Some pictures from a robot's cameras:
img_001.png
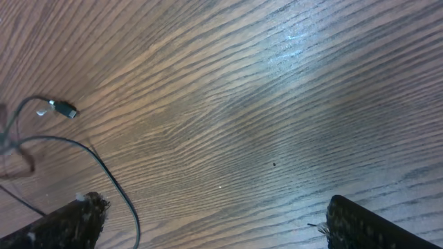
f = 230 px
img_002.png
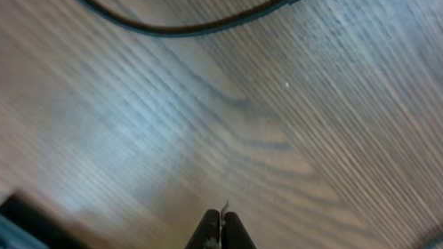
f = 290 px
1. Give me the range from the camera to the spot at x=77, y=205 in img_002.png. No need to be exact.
Roughly 9 inches.
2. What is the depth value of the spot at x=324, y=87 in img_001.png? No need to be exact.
I'd say 6 inches.
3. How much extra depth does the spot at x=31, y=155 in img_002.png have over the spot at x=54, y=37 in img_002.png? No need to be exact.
2 inches behind.
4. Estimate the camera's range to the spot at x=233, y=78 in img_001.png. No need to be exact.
Roughly 7 inches.
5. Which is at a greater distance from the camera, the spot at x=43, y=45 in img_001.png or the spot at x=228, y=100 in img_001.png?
The spot at x=43, y=45 in img_001.png is the more distant one.
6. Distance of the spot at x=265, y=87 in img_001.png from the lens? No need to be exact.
Its depth is about 7 inches.
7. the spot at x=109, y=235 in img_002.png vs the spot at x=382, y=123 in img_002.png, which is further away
That would be the spot at x=109, y=235 in img_002.png.
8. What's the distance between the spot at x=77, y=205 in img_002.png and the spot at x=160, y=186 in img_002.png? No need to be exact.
Roughly 3 inches in a straight line.
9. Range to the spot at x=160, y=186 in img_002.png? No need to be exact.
8 inches.
